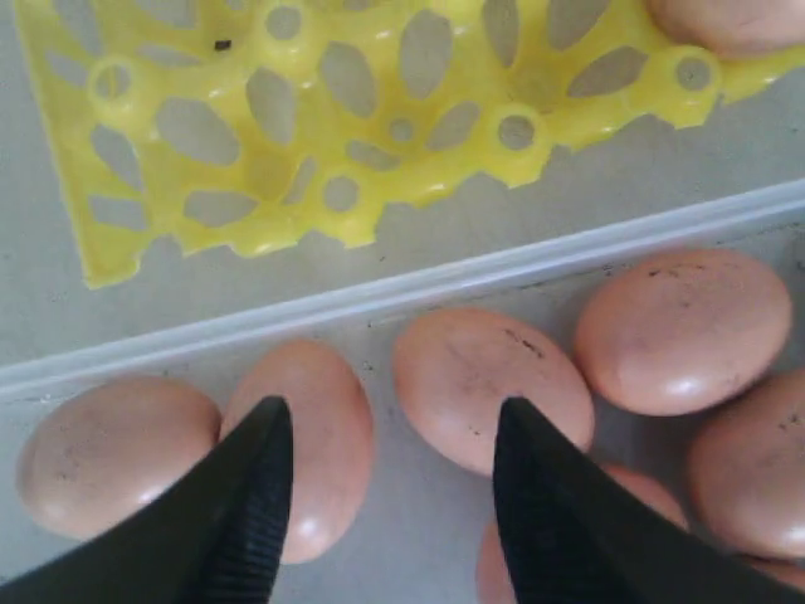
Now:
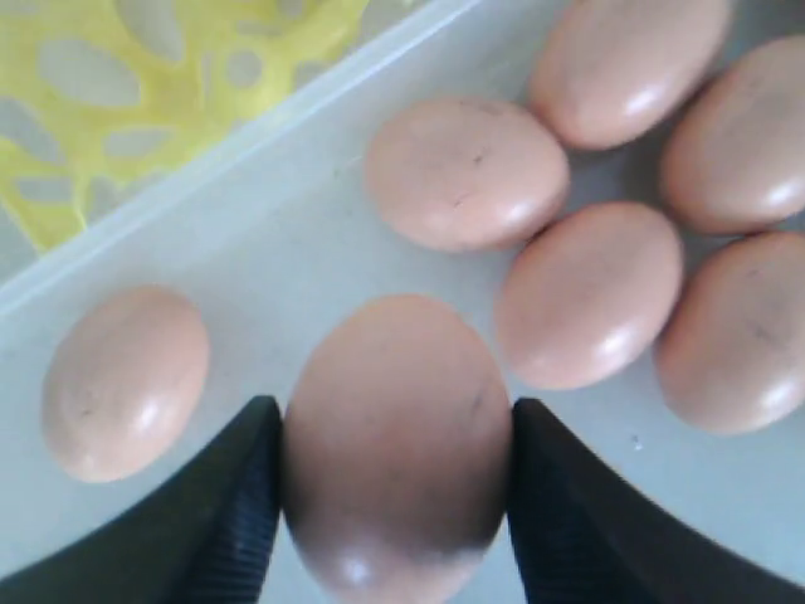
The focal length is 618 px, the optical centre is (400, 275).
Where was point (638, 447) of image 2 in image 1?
out of view
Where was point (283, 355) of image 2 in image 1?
hidden
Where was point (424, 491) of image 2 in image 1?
out of view
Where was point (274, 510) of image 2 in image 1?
on the gripper
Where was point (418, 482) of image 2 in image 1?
out of view
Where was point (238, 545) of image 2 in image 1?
on the gripper
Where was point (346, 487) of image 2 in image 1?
out of view
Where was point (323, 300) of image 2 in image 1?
hidden
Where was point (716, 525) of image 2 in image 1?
out of view
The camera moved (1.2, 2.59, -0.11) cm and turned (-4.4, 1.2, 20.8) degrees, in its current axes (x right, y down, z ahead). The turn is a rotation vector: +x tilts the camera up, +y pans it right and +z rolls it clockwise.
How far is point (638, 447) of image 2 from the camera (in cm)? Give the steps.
Match in image 1: out of view, so can't triangulate
Depth by eye ≈ 20.1 cm
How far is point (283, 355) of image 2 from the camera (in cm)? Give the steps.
Match in image 1: hidden, so can't triangulate
Depth by eye ≈ 20.8 cm
